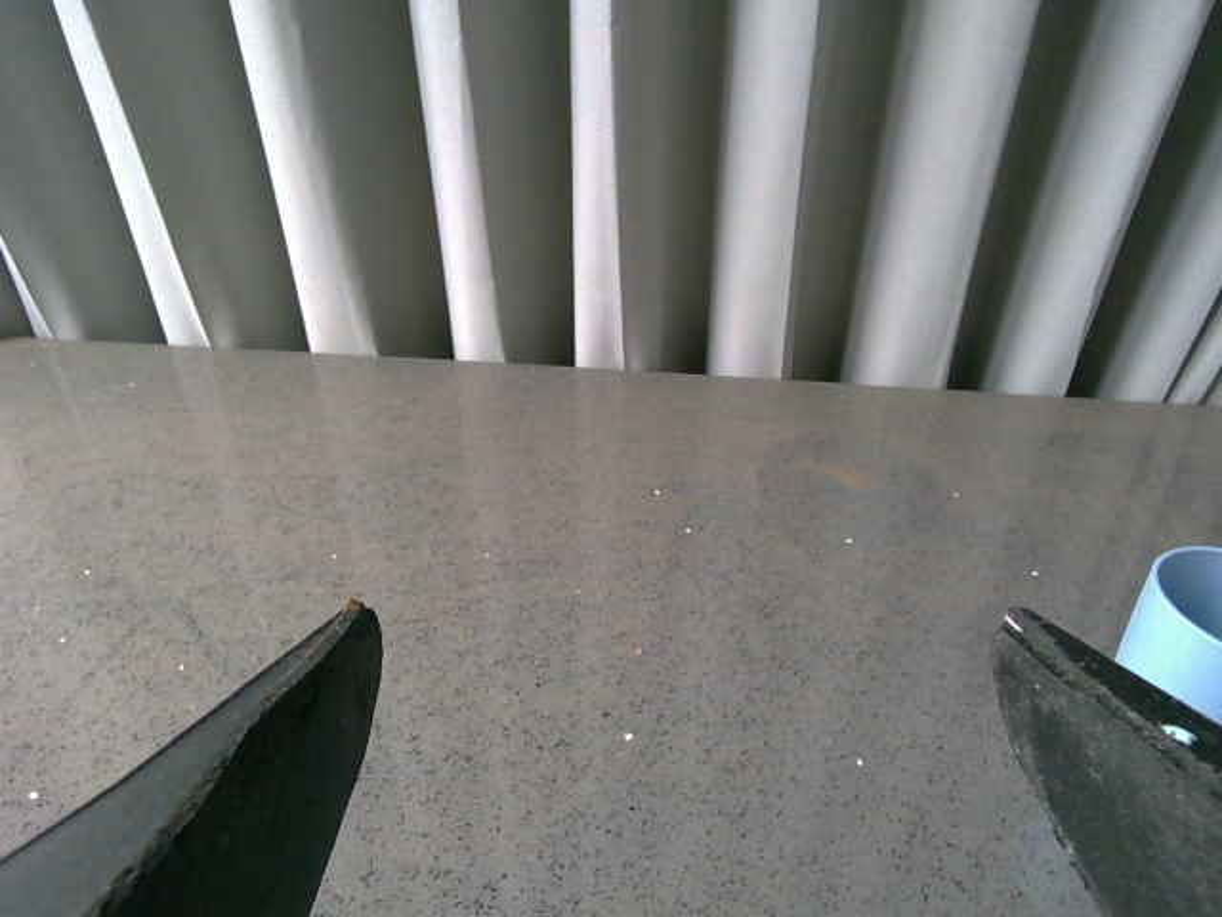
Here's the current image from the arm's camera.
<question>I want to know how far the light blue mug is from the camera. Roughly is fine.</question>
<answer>312mm</answer>
